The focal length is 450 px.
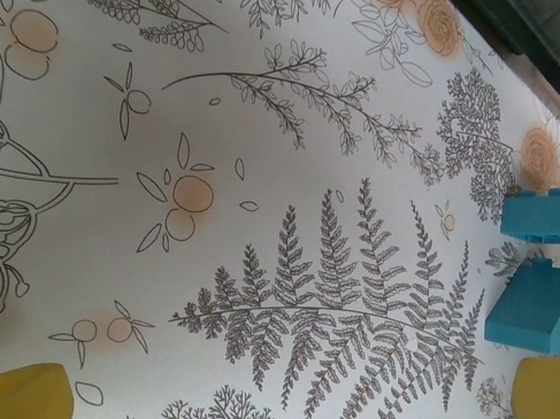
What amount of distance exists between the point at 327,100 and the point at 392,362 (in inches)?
4.26

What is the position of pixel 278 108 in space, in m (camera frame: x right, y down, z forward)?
(0.000, -0.034, 0.153)

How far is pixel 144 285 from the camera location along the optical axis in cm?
12.6

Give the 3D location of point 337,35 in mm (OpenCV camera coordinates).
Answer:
(22, -66, 169)

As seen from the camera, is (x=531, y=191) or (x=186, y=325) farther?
(x=531, y=191)

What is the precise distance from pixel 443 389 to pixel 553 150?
160 millimetres

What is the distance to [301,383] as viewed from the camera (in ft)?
0.511

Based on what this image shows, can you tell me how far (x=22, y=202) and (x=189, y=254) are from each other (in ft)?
0.151

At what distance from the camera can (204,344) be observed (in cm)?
13.5

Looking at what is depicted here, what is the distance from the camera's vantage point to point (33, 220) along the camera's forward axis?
0.363 feet

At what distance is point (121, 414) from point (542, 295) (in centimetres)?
19.6

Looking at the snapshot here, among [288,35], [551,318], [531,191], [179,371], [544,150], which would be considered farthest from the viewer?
[544,150]

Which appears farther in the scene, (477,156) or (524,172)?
(524,172)

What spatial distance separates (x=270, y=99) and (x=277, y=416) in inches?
4.22

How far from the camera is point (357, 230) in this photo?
0.172 m

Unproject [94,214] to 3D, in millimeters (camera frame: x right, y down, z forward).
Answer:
(-49, 1, 119)

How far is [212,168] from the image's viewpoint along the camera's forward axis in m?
0.138

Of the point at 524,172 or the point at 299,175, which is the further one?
the point at 524,172

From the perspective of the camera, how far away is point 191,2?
13.6 centimetres

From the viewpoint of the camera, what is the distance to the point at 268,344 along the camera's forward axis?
14.8 cm

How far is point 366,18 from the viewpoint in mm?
178

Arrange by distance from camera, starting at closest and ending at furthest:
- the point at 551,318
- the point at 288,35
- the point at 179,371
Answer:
the point at 179,371 → the point at 288,35 → the point at 551,318

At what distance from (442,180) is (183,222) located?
0.409 feet
